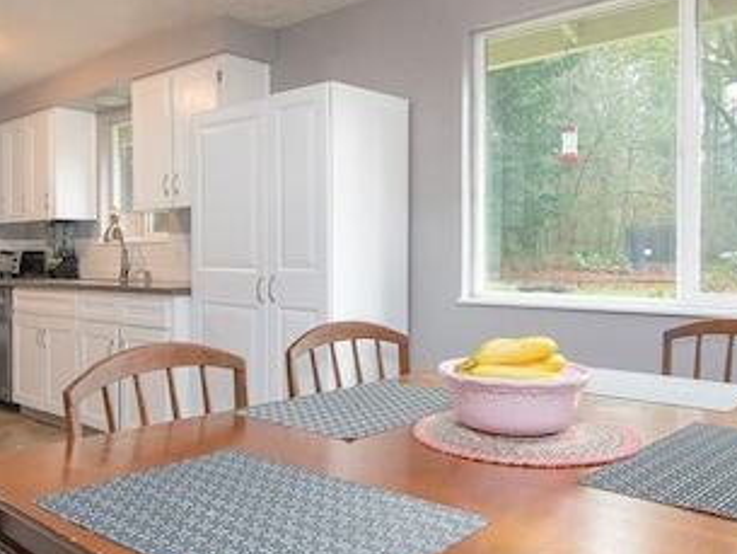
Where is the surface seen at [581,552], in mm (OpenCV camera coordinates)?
(252, 323, 901)

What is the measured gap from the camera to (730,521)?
3.29ft

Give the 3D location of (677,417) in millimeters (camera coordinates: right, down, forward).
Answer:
(639, 283, 1546)

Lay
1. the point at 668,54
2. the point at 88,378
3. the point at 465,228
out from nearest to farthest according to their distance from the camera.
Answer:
the point at 88,378, the point at 668,54, the point at 465,228

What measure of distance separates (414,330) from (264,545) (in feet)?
8.58

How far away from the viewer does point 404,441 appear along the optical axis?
1360mm

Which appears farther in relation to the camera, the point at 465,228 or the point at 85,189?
the point at 85,189

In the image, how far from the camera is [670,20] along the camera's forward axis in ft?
9.04

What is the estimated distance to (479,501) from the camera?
1.05 meters

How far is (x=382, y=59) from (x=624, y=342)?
1769mm

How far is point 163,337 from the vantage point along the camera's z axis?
3805mm

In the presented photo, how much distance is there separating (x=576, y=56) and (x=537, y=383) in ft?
7.06

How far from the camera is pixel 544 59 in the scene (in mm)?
3106

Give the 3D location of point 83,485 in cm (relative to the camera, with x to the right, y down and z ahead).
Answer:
(-43, 31, 111)

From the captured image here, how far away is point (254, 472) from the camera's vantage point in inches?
46.0

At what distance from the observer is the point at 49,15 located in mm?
3683

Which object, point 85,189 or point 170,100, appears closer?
point 170,100

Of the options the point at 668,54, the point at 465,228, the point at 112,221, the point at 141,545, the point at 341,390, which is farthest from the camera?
the point at 112,221

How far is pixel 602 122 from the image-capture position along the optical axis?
2964 millimetres

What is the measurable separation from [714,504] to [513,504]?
0.28 meters

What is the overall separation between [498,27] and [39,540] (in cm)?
281

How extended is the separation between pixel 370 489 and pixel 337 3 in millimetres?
3068

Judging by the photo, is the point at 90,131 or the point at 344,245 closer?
the point at 344,245
